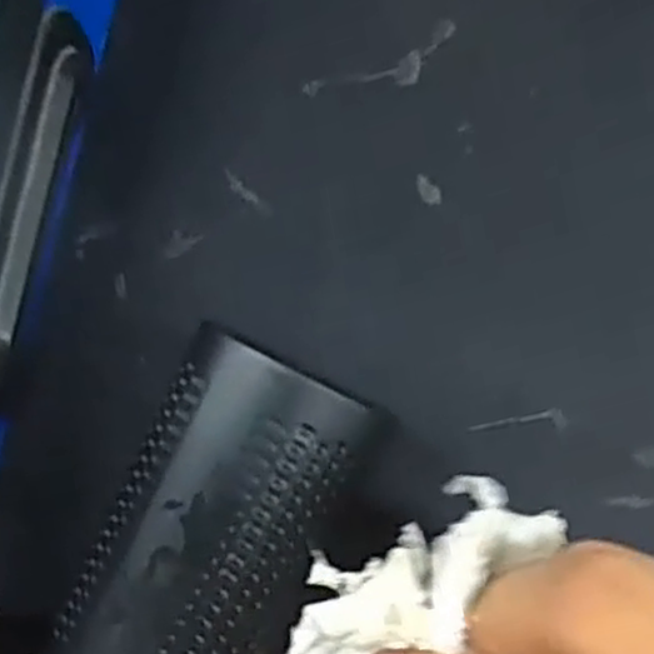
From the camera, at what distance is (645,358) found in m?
0.278

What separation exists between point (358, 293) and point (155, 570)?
10.3cm

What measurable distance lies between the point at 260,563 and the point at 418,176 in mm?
126

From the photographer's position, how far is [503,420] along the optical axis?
273mm

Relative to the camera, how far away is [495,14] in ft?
0.985

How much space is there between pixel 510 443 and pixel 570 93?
0.325 feet

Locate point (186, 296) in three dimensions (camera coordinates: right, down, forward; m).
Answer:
(-0.041, -0.008, 0.283)

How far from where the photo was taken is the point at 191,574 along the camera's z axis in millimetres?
213

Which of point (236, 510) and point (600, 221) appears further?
point (600, 221)

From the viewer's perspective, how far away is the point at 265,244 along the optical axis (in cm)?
28.4

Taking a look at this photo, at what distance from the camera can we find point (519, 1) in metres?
0.301

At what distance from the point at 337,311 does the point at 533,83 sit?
84mm

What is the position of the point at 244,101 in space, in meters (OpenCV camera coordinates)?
(-0.025, -0.064, 0.296)

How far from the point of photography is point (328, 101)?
0.295m

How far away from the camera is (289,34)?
0.300 meters

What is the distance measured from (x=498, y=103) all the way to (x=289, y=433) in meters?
0.128

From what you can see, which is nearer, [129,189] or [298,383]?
[298,383]

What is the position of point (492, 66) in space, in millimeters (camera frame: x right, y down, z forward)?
(45, -71, 297)

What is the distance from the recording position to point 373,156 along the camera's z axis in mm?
292

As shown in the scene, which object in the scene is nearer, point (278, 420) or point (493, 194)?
point (278, 420)

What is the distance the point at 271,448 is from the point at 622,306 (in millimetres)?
117
